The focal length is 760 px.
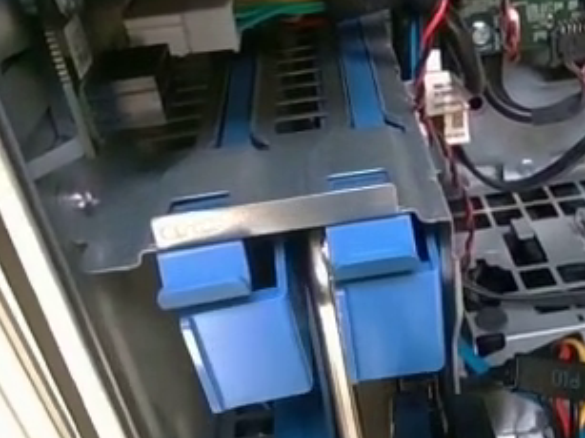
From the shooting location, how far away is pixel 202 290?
13.9 centimetres

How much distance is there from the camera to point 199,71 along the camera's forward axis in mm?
215

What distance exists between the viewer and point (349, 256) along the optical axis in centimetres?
13.9

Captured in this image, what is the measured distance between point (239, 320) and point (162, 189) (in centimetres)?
3.2

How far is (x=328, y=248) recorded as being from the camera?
0.461 ft

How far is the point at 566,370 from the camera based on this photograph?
6.18 inches

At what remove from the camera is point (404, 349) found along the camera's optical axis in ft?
0.507

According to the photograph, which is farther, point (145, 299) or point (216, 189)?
point (145, 299)

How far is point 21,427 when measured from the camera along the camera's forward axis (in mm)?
400

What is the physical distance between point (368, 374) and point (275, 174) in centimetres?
4.6

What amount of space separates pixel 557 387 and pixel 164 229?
3.47 inches

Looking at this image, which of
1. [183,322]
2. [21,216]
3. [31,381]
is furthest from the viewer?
[31,381]

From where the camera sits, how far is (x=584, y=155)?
0.252 m

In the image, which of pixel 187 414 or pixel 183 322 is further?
pixel 187 414

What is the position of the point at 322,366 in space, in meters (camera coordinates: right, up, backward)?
(0.007, -0.032, -0.164)

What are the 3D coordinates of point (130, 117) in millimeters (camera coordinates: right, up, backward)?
(-30, 19, -143)

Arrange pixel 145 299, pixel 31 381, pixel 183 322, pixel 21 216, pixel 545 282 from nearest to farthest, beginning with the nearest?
1. pixel 21 216
2. pixel 183 322
3. pixel 145 299
4. pixel 545 282
5. pixel 31 381

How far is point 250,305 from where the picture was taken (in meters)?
0.148

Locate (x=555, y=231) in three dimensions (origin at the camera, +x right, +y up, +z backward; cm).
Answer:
(9.8, -0.5, -27.2)

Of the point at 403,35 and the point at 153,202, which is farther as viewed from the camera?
the point at 403,35

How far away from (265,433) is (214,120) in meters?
0.109

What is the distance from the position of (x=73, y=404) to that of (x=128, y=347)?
2.0cm
